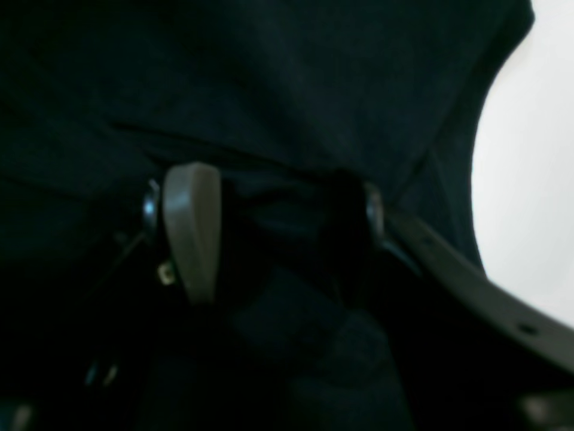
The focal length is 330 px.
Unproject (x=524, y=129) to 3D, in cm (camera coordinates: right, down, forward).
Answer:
(10.2, -3.7, 14.4)

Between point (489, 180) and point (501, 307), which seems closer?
point (501, 307)

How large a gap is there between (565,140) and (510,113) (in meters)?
0.035

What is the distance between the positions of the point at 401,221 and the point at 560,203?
11.4 centimetres

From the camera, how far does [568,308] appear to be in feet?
0.511

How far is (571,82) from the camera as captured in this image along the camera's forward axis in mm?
149

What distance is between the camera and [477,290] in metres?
0.065

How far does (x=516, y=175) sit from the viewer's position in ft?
0.473

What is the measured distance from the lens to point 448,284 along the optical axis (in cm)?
6.7

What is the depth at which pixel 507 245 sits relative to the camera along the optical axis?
0.145m

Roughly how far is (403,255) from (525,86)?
116 millimetres

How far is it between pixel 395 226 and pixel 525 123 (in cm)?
10.5

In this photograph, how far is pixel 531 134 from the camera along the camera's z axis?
0.145 meters

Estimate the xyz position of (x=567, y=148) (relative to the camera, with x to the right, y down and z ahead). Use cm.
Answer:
(12.6, -3.0, 15.0)

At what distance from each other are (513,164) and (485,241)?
0.036 meters

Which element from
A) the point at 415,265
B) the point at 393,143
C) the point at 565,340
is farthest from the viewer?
the point at 393,143

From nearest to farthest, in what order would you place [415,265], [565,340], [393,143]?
[565,340]
[415,265]
[393,143]

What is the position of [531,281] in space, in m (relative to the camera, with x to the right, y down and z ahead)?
(0.109, 0.030, 0.150)

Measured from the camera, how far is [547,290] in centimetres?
15.2

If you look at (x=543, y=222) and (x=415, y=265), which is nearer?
(x=415, y=265)

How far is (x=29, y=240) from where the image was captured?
9.7 centimetres
